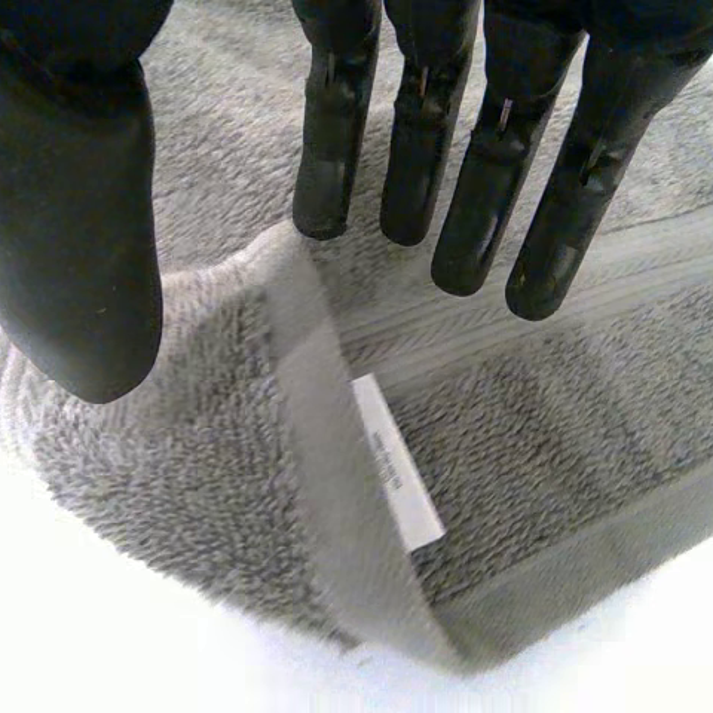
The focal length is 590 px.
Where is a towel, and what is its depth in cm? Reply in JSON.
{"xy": [608, 386], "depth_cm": 17.7}
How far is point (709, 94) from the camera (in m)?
0.275
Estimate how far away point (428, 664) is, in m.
0.137
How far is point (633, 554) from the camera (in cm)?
15.3
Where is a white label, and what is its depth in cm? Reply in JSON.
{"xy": [398, 462], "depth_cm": 15.5}
